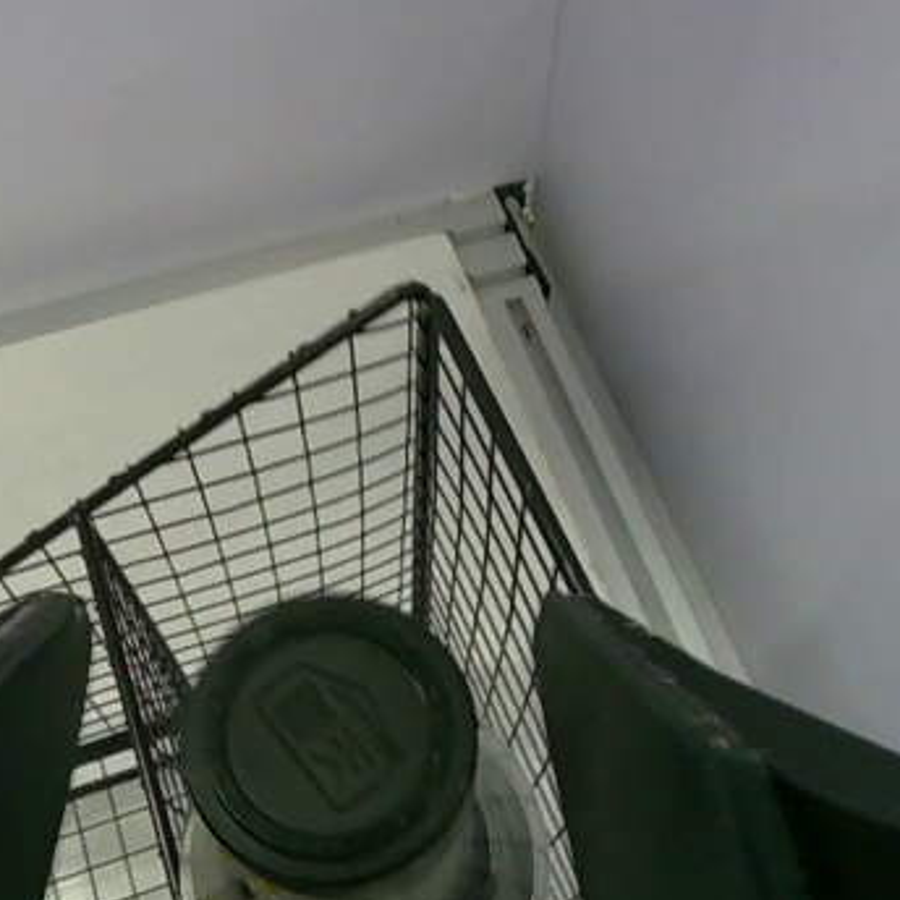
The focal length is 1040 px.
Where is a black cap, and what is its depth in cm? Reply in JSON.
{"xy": [330, 736], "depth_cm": 10.5}
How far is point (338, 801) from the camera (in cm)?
10.2
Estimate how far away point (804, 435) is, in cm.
35.8
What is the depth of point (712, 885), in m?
0.08
